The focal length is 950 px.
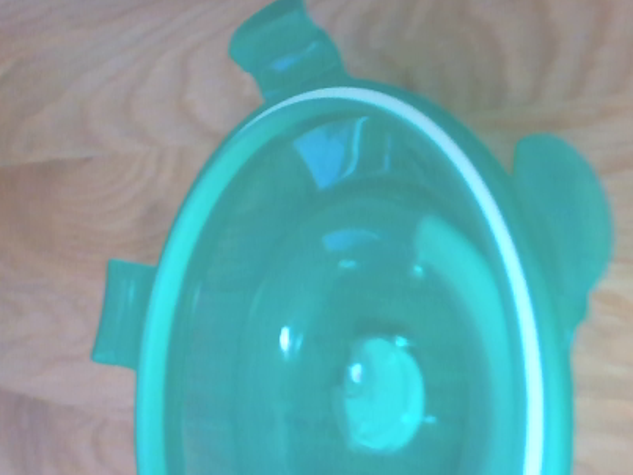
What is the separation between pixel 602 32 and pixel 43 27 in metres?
0.276

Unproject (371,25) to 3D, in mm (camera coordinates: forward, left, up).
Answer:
(274, -16, 61)

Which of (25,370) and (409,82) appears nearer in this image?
(409,82)

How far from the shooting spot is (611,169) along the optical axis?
0.214 m

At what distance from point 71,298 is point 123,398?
0.055 m

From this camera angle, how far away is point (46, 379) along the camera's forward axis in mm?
409

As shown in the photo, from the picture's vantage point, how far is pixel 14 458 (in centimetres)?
42.7

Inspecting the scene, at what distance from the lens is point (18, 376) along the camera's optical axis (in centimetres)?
42.7

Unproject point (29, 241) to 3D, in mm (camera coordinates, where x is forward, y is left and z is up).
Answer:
(424, 123, -2)

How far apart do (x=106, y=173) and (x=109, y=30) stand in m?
0.056

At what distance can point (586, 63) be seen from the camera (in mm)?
221

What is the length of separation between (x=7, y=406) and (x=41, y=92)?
13.8 centimetres

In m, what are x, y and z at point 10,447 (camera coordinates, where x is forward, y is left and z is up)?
(0.430, 0.132, -0.091)

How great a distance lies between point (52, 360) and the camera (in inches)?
15.94

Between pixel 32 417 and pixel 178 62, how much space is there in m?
0.170

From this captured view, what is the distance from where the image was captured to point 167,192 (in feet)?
1.139

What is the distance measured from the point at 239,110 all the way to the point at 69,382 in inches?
5.71

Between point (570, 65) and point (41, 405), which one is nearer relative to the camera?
point (570, 65)

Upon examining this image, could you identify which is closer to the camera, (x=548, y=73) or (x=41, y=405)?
(x=548, y=73)

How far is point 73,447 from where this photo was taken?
15.38 inches

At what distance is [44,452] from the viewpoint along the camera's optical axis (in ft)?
1.336
